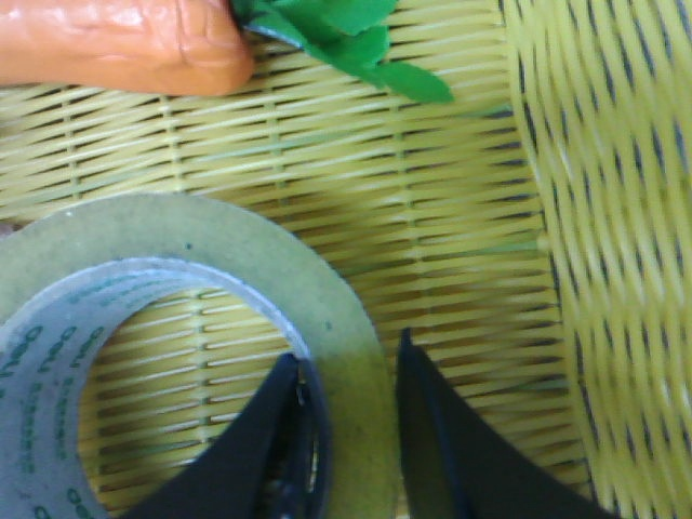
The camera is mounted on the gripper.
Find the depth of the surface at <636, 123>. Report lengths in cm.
12.9 cm
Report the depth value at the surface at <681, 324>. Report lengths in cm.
12.2 cm
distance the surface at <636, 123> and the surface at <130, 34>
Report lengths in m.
0.130 m
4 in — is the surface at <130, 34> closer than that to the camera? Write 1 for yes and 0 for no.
0
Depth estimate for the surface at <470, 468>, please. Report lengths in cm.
7.1 cm
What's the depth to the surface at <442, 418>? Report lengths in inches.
3.1 in
